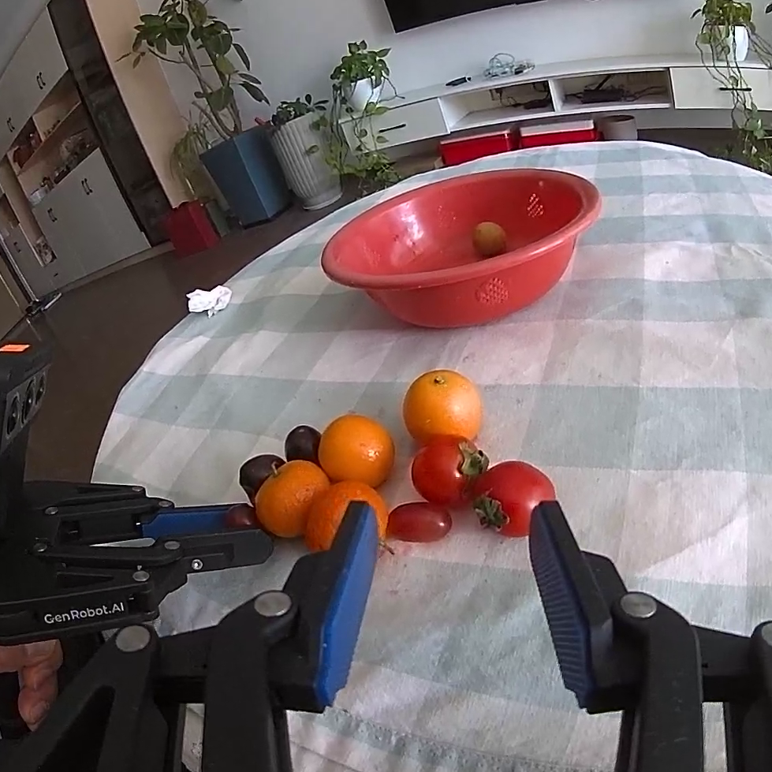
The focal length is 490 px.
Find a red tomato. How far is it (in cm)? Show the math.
Position in the image: (511, 490)
Endpoints: (488, 526), (532, 466)
Apparent size = √((532 − 488)² + (526 − 466)²) = 74 px
True size ≈ 2.9 cm
Depth = focal length × true size / apparent size = 490 × 2.9 / 74 = 19.2 cm
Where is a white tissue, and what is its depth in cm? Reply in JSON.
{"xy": [218, 297], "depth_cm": 45.3}
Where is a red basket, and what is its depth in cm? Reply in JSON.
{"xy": [406, 251], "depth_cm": 38.8}
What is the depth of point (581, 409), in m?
0.236
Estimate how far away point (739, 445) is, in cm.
19.0
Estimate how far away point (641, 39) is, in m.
1.611
